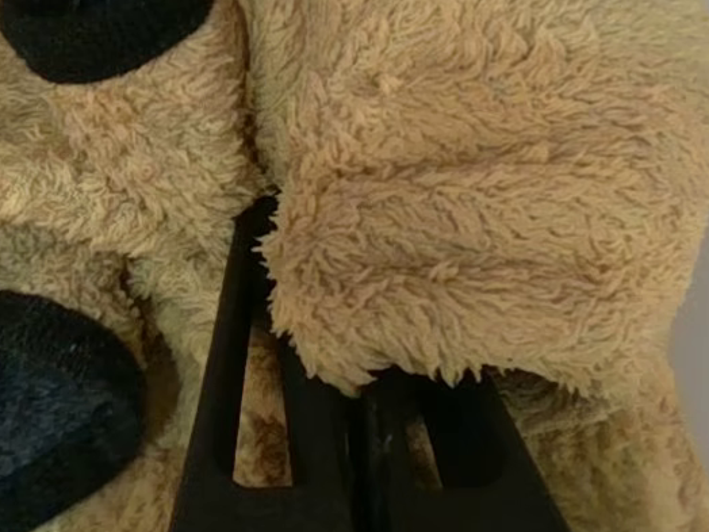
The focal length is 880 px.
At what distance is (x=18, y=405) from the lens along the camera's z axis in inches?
4.94

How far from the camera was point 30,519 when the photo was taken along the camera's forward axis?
0.401 ft

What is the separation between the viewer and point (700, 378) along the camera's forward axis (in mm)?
168

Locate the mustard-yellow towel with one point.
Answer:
[460,113]

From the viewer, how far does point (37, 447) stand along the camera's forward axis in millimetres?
121

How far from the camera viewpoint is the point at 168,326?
14.0 cm

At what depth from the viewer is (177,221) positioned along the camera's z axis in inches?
5.35

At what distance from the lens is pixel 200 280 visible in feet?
0.45
